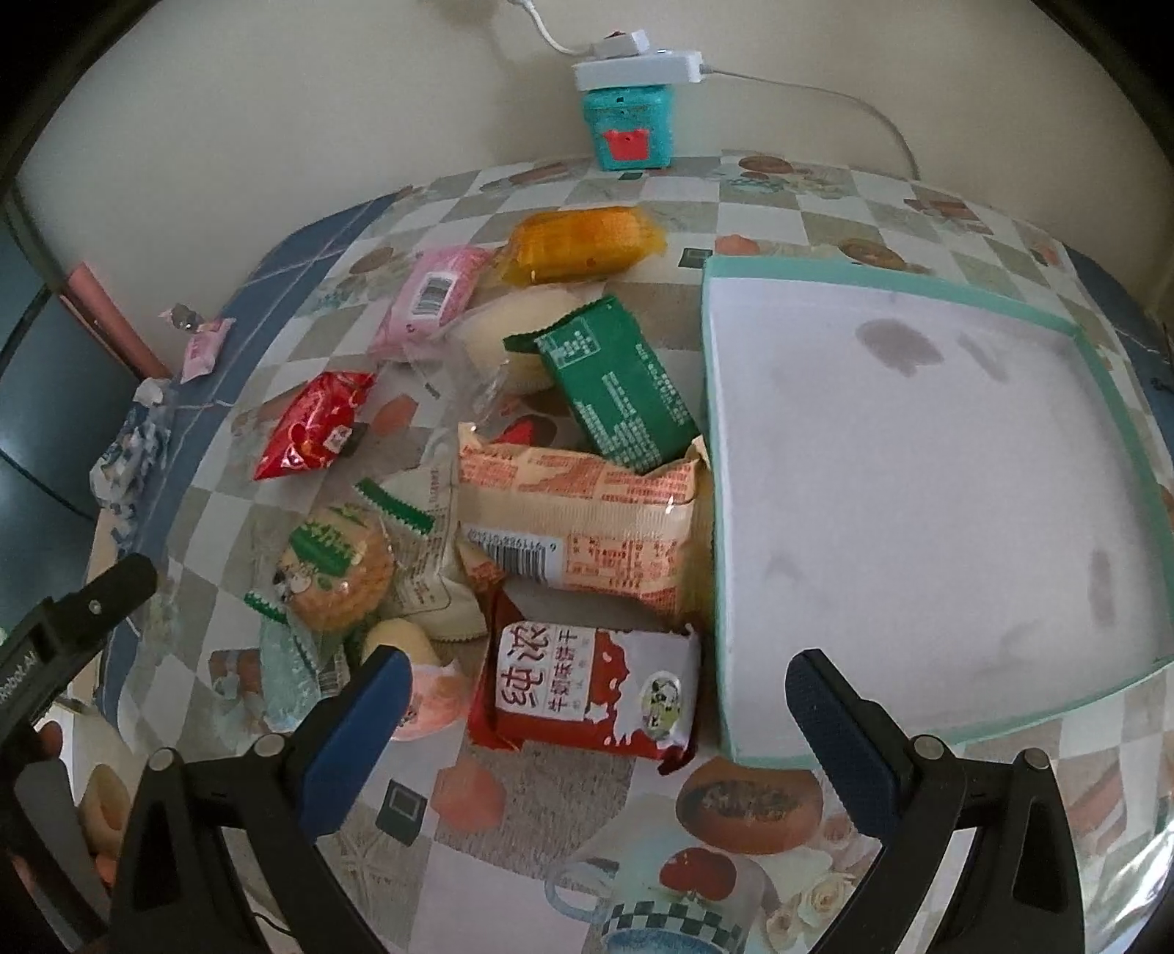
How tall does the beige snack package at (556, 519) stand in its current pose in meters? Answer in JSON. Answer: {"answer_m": 0.044}
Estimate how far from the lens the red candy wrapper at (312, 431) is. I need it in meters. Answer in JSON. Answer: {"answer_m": 0.203}
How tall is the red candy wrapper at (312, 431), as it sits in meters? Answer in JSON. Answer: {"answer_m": 0.036}
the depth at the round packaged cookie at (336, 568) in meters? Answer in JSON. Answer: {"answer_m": 0.143}
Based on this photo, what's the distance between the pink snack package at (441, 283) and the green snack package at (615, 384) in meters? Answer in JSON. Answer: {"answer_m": 0.149}
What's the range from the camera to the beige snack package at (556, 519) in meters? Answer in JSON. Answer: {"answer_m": 0.140}
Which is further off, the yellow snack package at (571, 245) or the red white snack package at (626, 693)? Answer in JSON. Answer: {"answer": "yellow snack package"}
